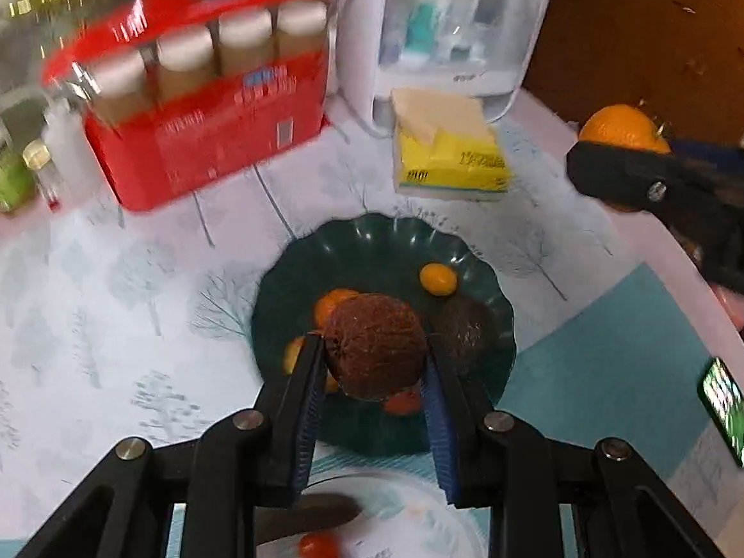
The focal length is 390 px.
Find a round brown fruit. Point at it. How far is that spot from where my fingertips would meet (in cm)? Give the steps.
Where the fingertips would meet: at (365, 349), depth ≈ 13.1 cm
Round brown fruit: at (376, 345), depth ≈ 10.3 cm
Forward = object depth - fingertip depth = 10.3 - 13.1 = -2.8 cm
Right of the fingertips ≈ 0.3 cm
Down from the fingertips ≈ -0.8 cm
Distance = √(forward² + right² + down²) = √((-2.8)² + 0.3² + (-0.8)²) = 2.9 cm
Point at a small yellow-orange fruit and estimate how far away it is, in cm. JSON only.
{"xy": [438, 278], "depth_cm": 36.8}
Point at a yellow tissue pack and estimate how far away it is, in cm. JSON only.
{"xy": [449, 153], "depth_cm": 43.6}
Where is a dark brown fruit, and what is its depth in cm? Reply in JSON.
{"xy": [463, 326], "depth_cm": 30.9}
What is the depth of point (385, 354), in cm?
10.3
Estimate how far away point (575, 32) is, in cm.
159.4
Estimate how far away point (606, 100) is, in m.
1.631
